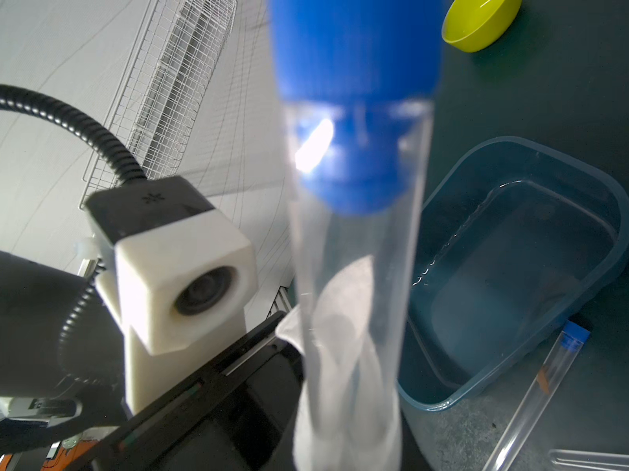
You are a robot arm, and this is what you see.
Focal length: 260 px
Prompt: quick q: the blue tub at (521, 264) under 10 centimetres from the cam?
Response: Nope.

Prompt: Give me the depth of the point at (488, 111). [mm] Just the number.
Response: 341

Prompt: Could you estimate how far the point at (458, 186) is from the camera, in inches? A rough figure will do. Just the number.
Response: 11

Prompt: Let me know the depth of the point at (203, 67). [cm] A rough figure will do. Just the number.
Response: 53

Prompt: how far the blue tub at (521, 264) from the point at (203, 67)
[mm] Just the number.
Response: 606

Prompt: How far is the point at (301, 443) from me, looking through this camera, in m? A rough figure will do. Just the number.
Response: 0.07

